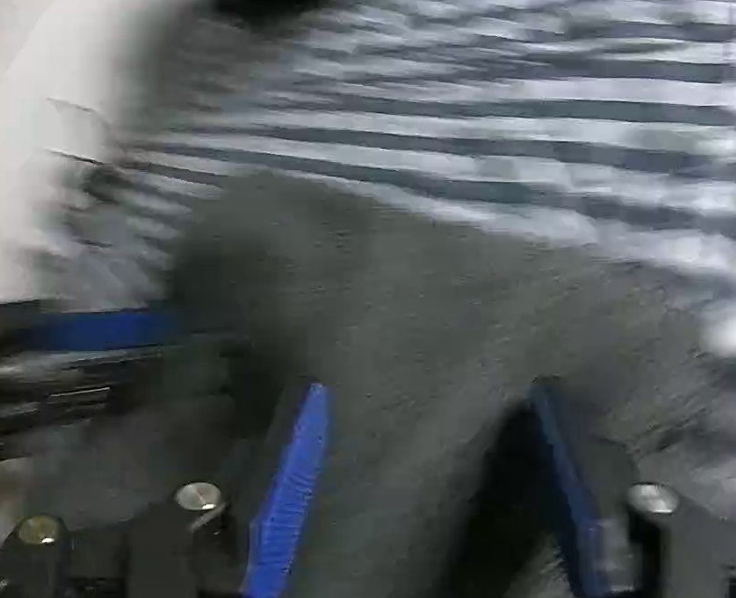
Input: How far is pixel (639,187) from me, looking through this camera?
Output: 18.1 cm
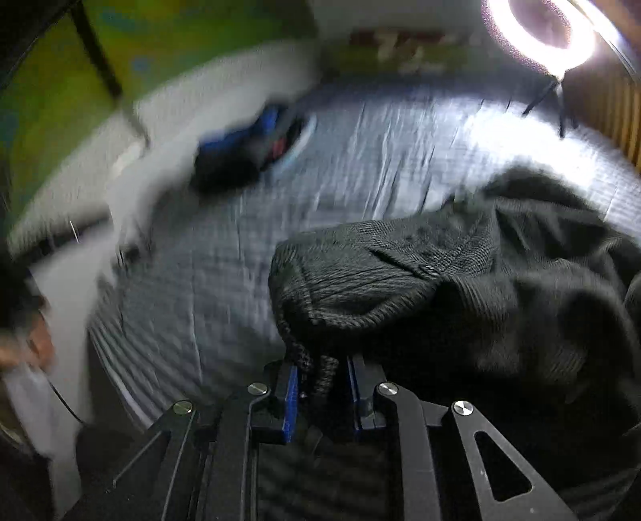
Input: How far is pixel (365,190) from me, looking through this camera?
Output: 34.9 cm
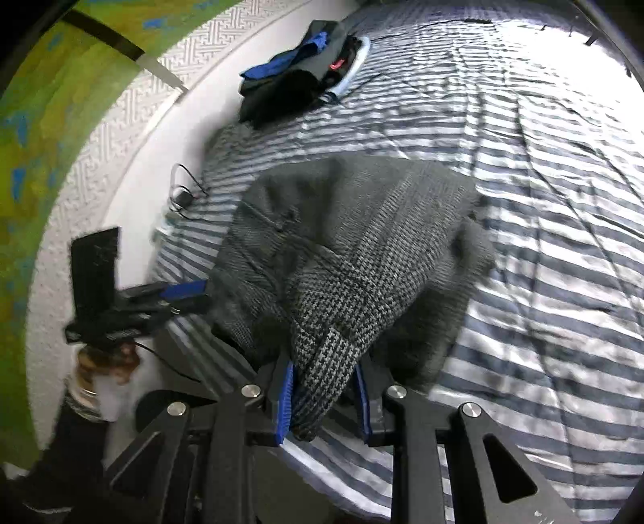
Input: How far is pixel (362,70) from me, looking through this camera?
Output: 36.5 cm
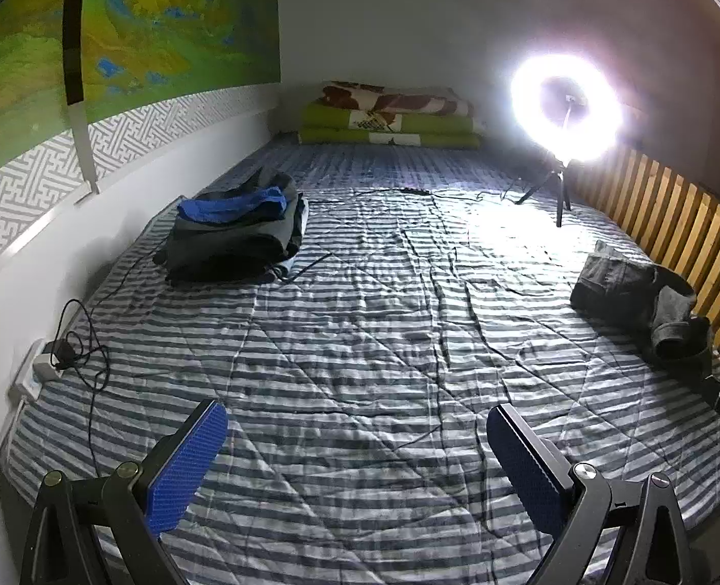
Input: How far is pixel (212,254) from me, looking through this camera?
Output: 51.6 cm
